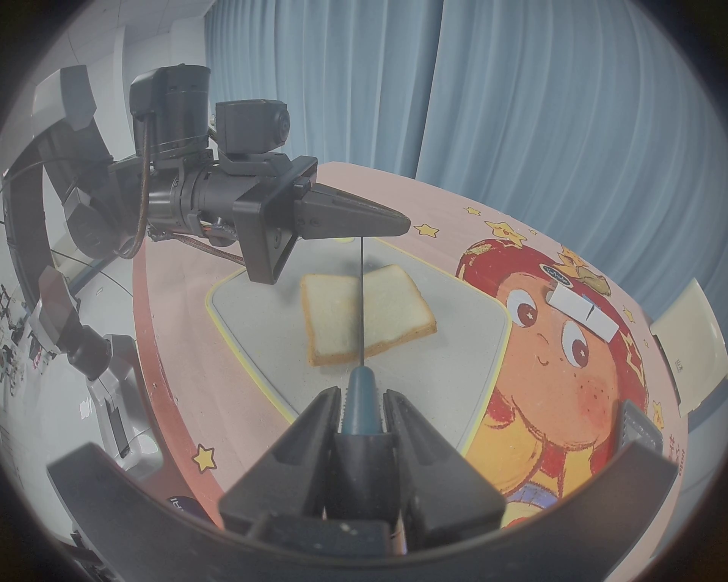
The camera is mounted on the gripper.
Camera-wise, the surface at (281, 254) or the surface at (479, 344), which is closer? the surface at (281, 254)
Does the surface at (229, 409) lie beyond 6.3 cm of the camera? yes
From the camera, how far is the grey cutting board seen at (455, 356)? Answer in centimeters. 14.1 cm
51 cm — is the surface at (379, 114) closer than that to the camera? no
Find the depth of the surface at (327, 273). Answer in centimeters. 19.7 cm
